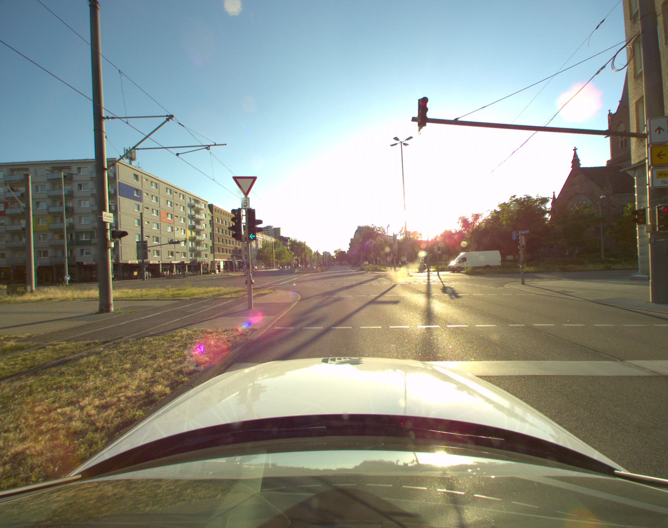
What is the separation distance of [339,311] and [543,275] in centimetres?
2338

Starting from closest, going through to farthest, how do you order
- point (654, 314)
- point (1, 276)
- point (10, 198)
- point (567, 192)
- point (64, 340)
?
point (64, 340) < point (654, 314) < point (10, 198) < point (1, 276) < point (567, 192)

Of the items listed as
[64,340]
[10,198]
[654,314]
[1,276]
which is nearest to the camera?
[64,340]

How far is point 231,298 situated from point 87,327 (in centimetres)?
560

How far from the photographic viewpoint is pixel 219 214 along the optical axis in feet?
258

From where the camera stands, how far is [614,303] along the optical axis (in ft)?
28.7

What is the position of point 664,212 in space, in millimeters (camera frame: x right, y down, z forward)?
(72952, -11186, 56044)

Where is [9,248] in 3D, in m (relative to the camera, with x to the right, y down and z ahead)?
(-56.37, -2.40, 42.78)

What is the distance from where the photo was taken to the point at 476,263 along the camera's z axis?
34.2 metres

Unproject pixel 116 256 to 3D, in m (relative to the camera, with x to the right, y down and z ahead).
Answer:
(-38.25, -1.02, 42.97)

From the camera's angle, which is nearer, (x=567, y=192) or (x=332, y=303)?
(x=332, y=303)

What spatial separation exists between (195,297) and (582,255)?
68.3 metres

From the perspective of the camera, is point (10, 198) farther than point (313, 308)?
Yes

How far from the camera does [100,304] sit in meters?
10.9

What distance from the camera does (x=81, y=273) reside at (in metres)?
43.9

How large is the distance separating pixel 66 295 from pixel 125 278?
46.3 m

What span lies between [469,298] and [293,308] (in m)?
7.17

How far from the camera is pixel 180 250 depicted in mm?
59508

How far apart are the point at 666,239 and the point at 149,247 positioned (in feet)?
315

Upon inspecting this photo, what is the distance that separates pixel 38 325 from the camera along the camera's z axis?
23.2ft

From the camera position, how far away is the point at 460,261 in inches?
1342

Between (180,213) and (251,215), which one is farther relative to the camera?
(180,213)

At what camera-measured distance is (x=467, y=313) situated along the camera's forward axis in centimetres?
736
